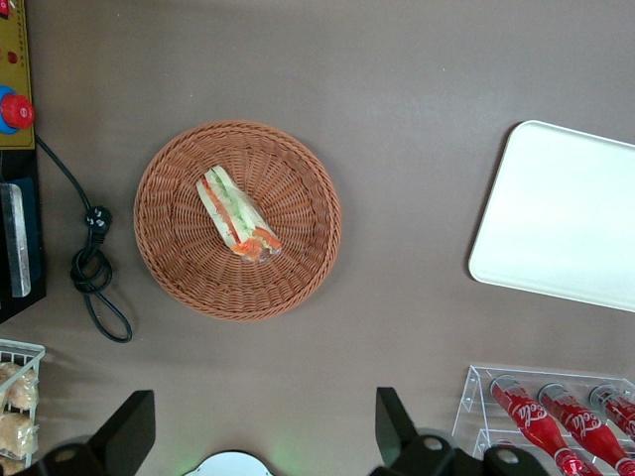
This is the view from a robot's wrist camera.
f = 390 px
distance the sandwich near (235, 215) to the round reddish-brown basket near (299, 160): 12 centimetres.
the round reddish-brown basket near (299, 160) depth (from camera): 54 centimetres.
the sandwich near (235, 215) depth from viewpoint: 53 centimetres.
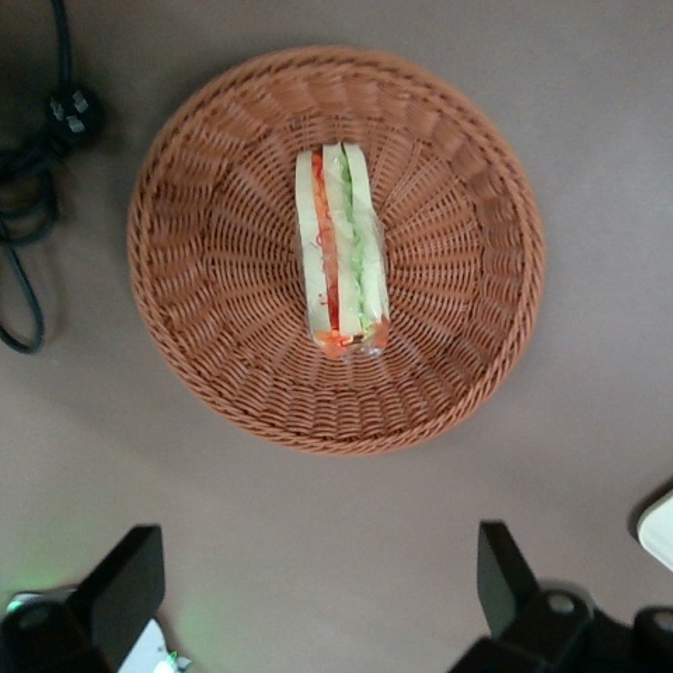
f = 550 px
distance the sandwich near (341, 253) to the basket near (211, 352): 14 centimetres.
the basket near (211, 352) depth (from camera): 42 centimetres.
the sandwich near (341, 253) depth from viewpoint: 37 centimetres.
